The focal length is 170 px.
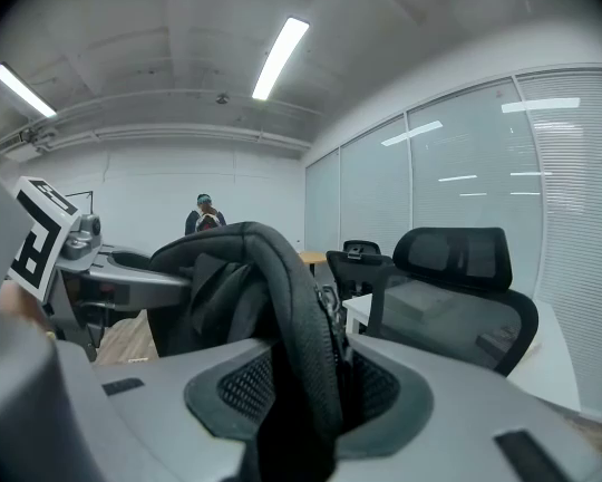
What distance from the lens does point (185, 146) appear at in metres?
2.493

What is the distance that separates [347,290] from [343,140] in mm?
2035

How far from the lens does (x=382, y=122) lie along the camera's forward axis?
1548 mm

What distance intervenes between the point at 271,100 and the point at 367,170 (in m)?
1.704

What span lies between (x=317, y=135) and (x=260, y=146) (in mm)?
1085

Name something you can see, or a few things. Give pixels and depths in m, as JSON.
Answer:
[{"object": "chair", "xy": [460, 286], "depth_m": 0.335}]

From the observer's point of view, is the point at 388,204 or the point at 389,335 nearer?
the point at 389,335

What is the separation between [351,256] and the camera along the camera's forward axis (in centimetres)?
113.0

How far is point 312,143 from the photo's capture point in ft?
9.598

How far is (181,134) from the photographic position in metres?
2.221

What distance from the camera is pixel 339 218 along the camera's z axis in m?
2.363

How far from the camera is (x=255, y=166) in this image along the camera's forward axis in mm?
3009

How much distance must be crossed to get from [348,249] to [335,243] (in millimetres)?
1213

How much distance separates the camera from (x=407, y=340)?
0.435 m

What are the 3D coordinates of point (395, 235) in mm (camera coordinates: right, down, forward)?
(940, -61, 1547)

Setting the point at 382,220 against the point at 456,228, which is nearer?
the point at 456,228

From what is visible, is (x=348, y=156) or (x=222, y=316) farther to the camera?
(x=348, y=156)

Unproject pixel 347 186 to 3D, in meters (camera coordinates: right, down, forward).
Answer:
(0.618, -0.736, 2.184)
